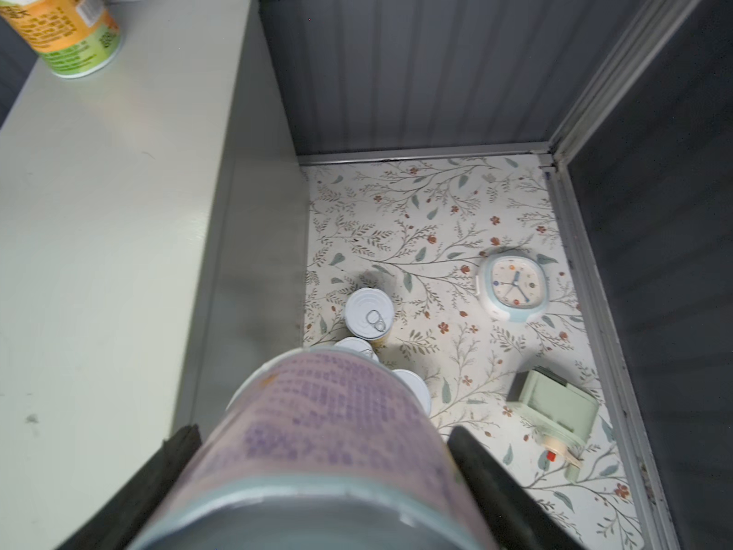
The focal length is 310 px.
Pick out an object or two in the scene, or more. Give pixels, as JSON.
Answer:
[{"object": "pink-lavender can", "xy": [327, 404]}]

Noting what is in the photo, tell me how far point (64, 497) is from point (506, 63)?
26.84 inches

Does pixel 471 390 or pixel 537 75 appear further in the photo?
pixel 537 75

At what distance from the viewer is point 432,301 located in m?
0.539

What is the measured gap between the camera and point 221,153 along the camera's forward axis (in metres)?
0.208

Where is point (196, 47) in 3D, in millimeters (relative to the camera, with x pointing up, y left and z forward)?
(188, 151, 249)

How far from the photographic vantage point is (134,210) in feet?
0.629

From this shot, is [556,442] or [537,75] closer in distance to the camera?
[556,442]

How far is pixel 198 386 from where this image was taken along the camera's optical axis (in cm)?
17.2

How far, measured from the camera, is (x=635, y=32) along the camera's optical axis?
1.612 ft

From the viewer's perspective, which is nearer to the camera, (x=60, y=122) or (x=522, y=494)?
(x=522, y=494)

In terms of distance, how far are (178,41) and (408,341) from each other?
0.460m

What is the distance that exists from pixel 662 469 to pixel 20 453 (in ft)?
2.302

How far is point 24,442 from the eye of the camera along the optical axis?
141 millimetres

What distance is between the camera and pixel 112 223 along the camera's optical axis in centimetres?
18.8

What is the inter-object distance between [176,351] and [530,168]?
668 millimetres

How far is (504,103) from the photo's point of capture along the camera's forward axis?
59.3cm

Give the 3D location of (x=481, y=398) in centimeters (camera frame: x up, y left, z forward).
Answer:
(-17.0, -16.4, 48.7)
